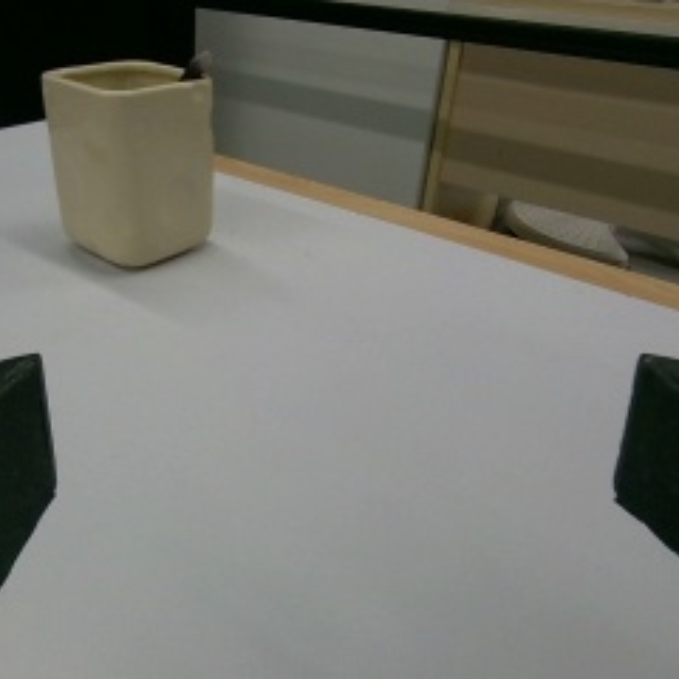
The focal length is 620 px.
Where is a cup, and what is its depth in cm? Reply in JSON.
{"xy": [131, 159], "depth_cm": 34.4}
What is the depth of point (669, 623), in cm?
19.4
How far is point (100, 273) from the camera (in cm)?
38.2
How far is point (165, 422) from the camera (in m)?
0.27
